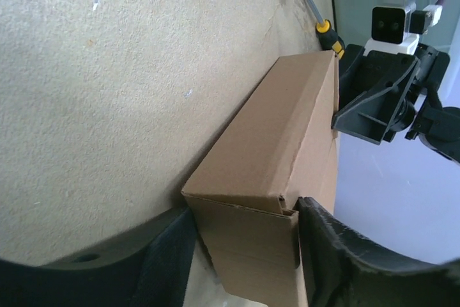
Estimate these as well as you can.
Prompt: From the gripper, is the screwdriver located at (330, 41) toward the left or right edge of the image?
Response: right

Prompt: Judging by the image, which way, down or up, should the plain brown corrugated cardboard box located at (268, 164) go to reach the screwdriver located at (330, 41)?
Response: up

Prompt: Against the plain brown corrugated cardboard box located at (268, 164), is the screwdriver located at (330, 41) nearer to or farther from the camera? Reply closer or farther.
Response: farther

